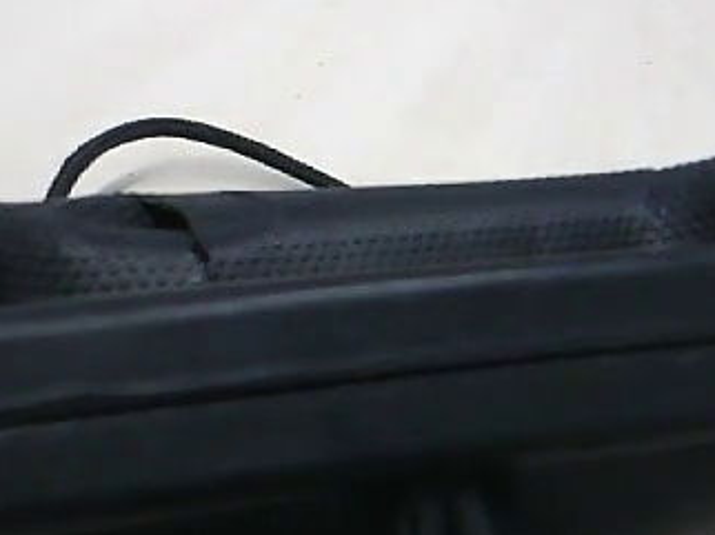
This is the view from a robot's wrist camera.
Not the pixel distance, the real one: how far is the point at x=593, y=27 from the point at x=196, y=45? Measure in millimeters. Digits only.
174
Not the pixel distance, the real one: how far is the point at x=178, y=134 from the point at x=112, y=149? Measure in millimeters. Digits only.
24
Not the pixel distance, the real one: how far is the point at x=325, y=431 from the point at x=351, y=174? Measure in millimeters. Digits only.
315
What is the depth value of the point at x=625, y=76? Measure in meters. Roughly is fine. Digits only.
0.46
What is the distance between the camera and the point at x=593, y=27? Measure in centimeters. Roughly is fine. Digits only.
48
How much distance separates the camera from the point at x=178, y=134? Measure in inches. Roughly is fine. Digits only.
16
